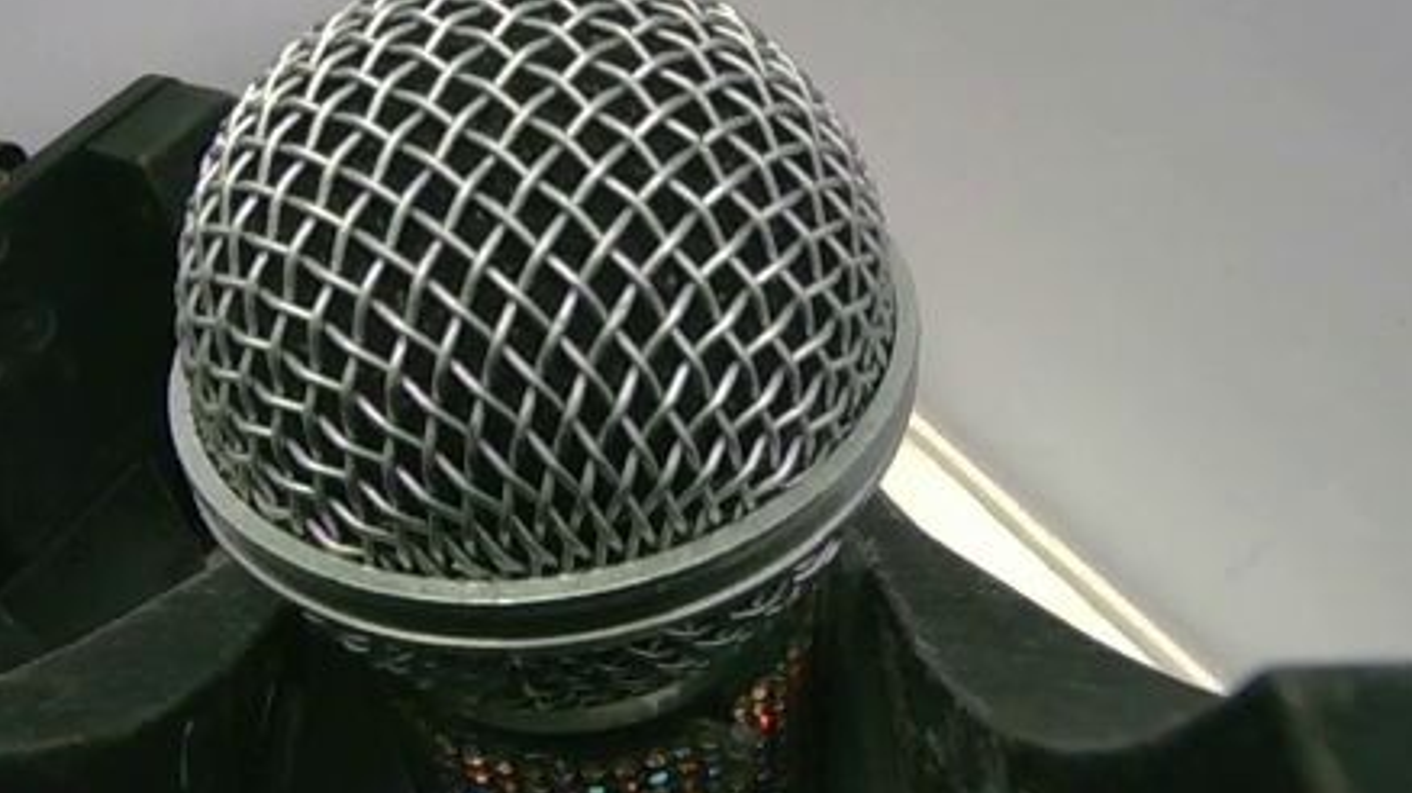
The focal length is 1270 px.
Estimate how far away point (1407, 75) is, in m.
0.343
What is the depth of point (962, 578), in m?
0.097
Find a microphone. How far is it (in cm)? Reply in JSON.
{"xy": [546, 372], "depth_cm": 8.1}
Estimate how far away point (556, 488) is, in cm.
8.2
